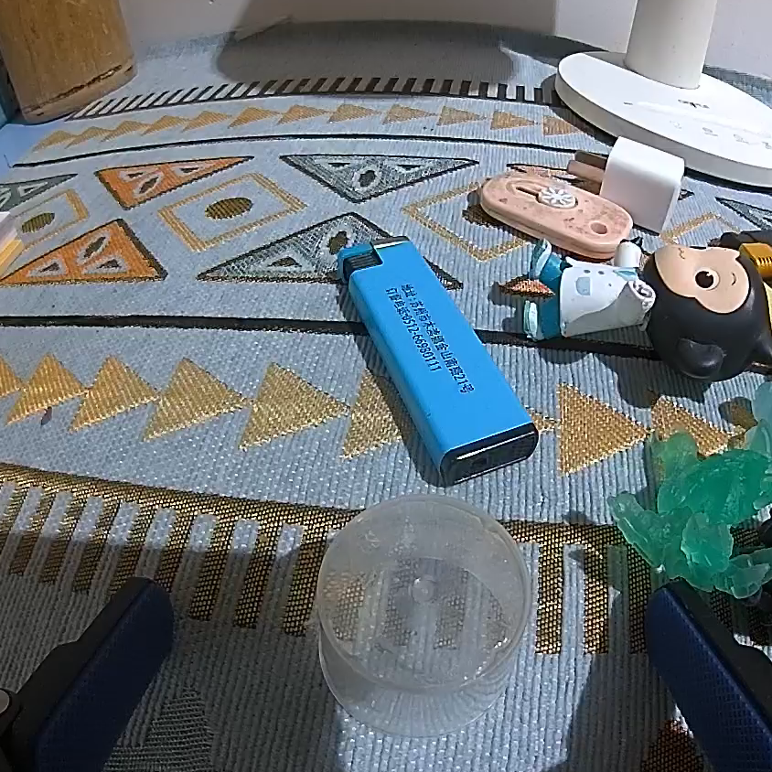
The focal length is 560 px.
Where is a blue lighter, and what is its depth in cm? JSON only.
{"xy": [473, 425], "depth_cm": 12.5}
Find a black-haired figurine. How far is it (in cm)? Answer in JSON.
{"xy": [702, 305], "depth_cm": 12.5}
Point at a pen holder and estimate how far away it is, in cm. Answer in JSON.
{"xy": [56, 20], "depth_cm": 24.2}
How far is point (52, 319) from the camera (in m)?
0.166
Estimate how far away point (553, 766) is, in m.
0.093
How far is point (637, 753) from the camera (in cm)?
9.2
